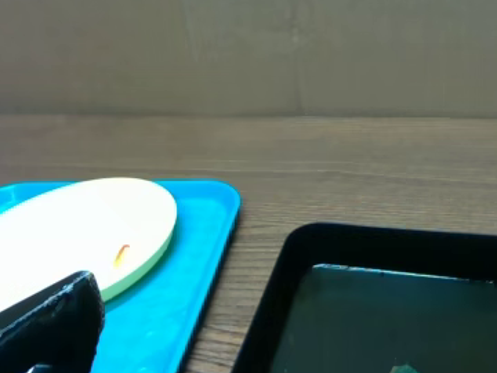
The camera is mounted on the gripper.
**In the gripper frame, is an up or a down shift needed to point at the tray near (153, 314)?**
Down

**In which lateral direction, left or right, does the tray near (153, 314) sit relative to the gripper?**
Left

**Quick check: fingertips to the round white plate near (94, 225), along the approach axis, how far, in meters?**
0.280 m

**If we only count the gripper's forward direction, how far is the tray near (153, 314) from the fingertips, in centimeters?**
17.2 cm

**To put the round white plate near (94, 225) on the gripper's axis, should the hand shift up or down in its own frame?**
Down

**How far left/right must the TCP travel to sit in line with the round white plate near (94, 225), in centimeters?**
Left by 21.3 cm

